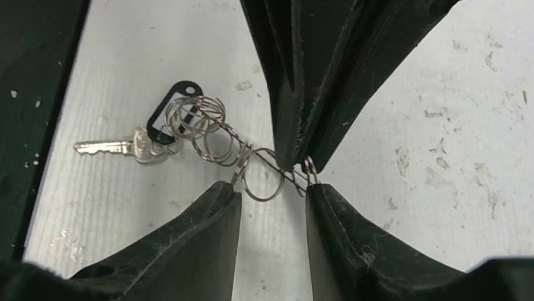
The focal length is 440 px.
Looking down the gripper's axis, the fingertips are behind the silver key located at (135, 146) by 8.4 cm.
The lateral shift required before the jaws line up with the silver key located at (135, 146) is 8.4 cm to the left.
